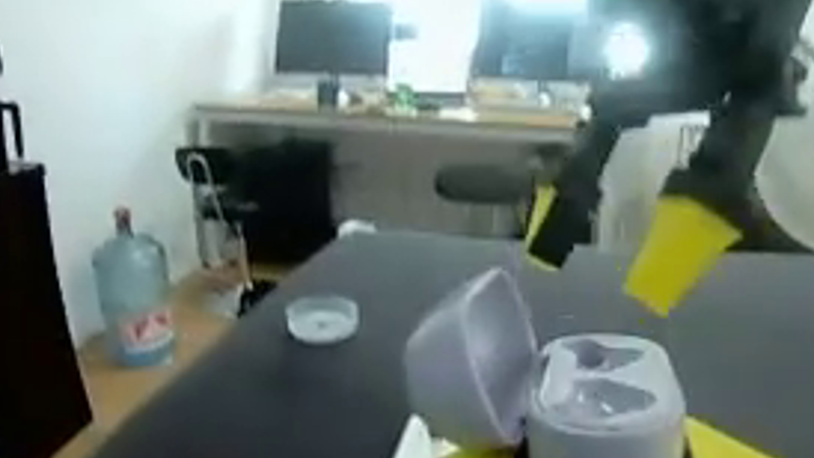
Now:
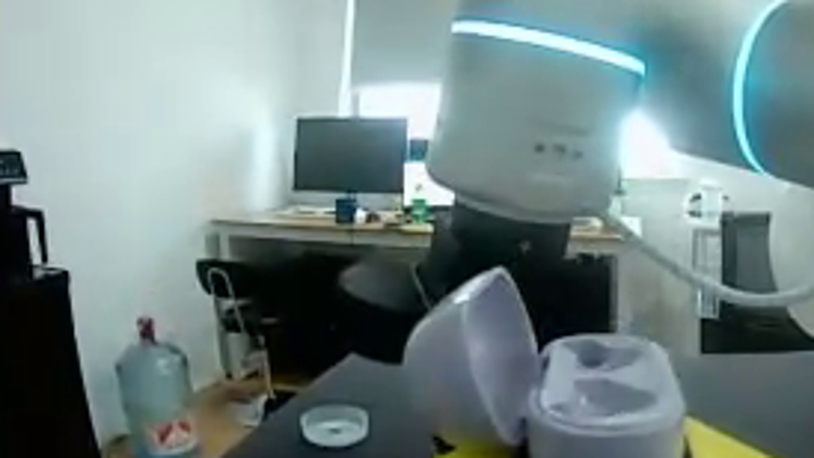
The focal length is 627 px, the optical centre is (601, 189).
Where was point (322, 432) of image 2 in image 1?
[309, 327]
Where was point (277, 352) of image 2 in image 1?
[255, 240]
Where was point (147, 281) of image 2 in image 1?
[124, 167]
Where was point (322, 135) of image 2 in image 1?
[306, 18]
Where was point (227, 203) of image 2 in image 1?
[207, 86]
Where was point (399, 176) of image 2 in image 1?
[384, 58]
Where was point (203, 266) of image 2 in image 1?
[182, 153]
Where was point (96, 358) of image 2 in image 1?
[72, 254]
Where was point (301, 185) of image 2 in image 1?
[283, 68]
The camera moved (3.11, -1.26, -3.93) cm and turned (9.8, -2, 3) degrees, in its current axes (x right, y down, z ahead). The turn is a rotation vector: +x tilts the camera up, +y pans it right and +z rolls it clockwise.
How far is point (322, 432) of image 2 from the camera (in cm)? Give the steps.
Same point in image 1: (309, 327)
Lens distortion: too large to triangulate
Estimated depth ≈ 47.2 cm
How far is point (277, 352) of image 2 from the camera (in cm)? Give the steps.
Same point in image 1: (255, 240)
Lens distortion: too large to triangulate
Estimated depth ≈ 216.3 cm
